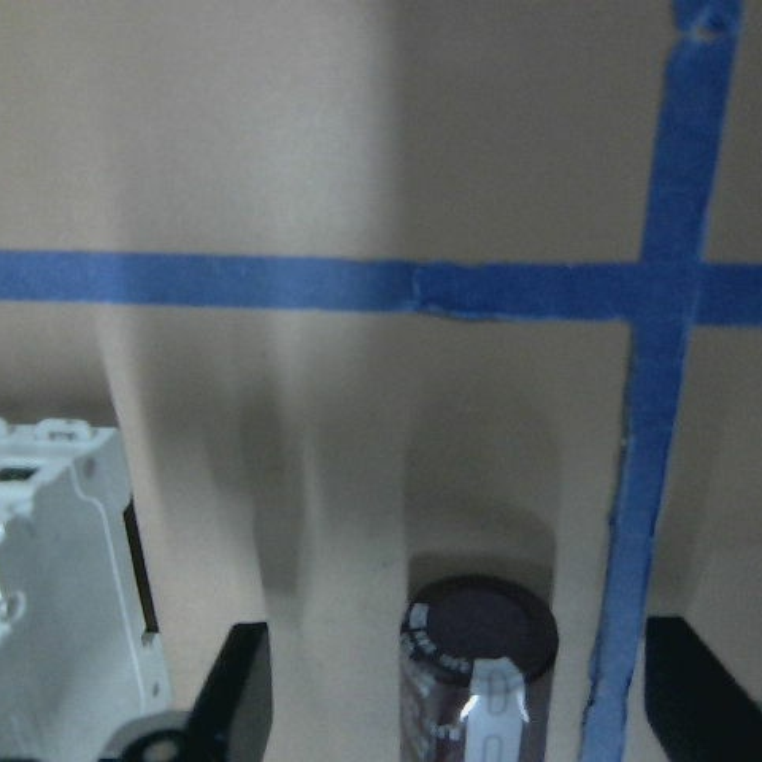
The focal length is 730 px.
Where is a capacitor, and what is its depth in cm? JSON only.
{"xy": [478, 638], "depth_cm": 13.5}
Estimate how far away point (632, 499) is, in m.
0.143
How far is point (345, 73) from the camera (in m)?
0.119
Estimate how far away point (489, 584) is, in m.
0.150
